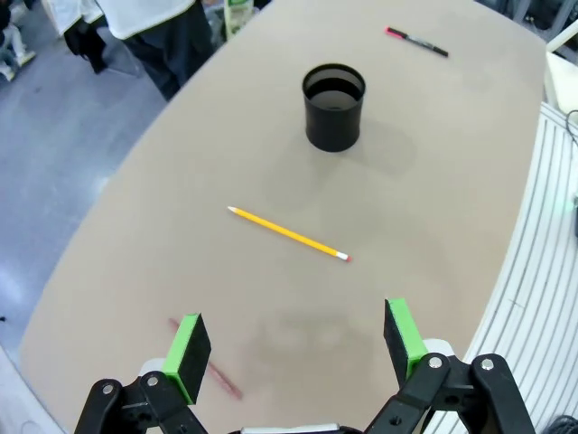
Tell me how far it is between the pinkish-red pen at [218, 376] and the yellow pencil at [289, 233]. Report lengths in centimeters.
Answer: 21.3
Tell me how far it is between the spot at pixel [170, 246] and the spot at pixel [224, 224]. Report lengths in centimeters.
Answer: 8.8
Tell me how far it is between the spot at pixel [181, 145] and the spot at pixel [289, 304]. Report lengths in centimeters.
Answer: 30.7
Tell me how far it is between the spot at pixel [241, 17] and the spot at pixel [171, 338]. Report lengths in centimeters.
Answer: 178.9
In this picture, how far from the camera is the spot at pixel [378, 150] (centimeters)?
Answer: 47.0
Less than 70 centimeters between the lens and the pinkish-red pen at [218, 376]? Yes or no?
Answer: yes
